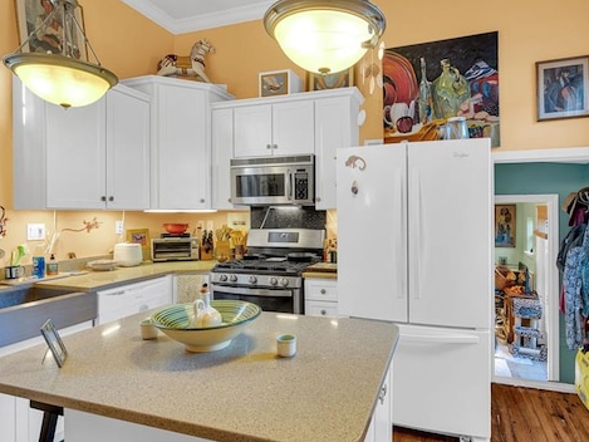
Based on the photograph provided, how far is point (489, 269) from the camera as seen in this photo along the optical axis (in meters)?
2.12

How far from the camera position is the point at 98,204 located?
292 cm

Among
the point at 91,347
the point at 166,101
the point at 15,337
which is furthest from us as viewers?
the point at 166,101

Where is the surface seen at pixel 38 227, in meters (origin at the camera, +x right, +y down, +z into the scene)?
(-1.78, 0.05, 2.83)

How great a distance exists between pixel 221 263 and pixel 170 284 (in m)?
0.45

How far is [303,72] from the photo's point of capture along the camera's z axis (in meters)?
3.55

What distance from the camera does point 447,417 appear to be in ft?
7.28

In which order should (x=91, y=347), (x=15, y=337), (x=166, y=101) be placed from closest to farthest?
1. (x=91, y=347)
2. (x=15, y=337)
3. (x=166, y=101)

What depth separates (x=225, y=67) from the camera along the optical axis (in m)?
3.79

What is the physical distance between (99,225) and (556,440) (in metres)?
3.59

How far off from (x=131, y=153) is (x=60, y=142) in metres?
0.54

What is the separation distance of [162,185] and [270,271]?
1.25m

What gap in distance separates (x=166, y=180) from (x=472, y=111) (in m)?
2.59

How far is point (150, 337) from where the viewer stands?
1.37m

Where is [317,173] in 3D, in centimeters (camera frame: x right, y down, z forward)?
(19, -39, 311)

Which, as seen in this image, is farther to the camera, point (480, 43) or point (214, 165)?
point (214, 165)

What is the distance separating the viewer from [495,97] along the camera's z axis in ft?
9.13

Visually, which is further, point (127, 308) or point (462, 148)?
point (127, 308)

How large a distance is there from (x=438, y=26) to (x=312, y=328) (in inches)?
108

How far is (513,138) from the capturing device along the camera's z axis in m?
2.76

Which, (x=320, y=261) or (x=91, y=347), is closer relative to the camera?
(x=91, y=347)

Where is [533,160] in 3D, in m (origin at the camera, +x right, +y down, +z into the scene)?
(1.78, -0.45, 2.69)

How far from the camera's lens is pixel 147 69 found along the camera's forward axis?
12.2 ft
